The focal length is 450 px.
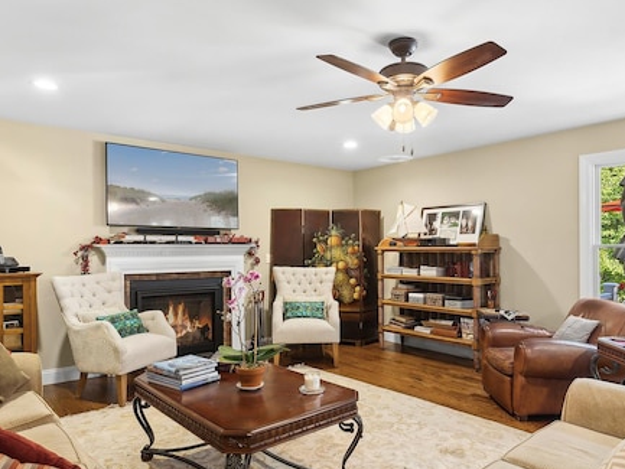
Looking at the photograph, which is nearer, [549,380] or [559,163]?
[549,380]

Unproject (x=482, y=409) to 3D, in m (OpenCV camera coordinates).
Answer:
(1.32, 1.35, 3.40)

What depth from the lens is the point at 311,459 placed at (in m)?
2.61

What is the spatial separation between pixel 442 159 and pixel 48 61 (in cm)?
415

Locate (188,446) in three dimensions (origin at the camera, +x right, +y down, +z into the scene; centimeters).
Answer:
(-75, 129, 274)

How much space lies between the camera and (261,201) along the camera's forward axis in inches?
230

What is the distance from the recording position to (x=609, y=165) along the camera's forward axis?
4121 millimetres

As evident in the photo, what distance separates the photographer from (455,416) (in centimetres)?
324

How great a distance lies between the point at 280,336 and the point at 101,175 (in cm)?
244

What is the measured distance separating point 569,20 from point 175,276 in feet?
13.7

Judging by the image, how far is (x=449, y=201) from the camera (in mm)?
5451

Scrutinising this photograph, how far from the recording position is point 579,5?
7.09 ft

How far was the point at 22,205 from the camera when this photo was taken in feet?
14.0

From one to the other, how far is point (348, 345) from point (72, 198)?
3550mm

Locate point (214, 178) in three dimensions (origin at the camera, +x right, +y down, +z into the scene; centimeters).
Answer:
(-112, -64, 533)

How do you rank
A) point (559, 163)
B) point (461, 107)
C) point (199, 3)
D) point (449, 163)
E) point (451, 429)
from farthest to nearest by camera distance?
point (449, 163) > point (559, 163) > point (461, 107) > point (451, 429) > point (199, 3)

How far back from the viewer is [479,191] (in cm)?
512

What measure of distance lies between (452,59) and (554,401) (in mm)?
2481

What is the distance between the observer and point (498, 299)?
4911mm

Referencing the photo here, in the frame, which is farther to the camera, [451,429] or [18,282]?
[18,282]

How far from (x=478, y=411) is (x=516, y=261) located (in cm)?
201

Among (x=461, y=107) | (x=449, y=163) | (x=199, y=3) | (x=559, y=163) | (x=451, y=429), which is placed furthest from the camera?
(x=449, y=163)

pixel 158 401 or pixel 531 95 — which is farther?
pixel 531 95
